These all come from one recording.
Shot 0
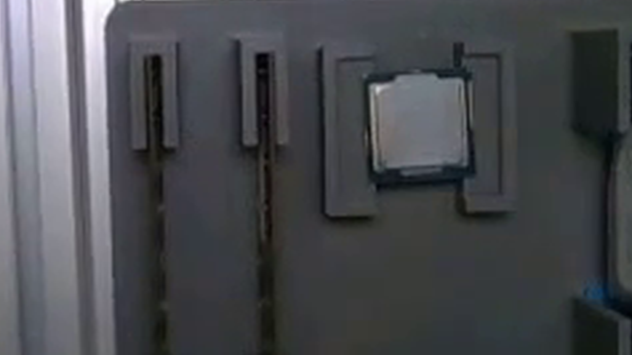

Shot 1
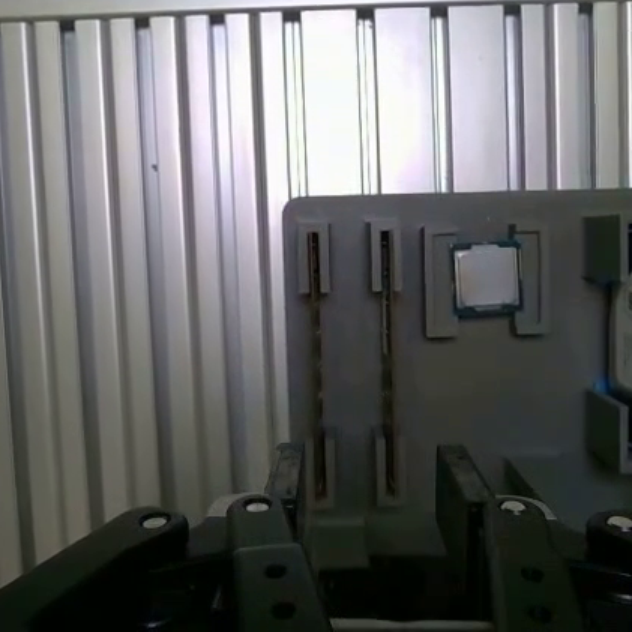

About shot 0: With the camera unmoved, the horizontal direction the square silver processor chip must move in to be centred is left.
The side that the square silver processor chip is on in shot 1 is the right.
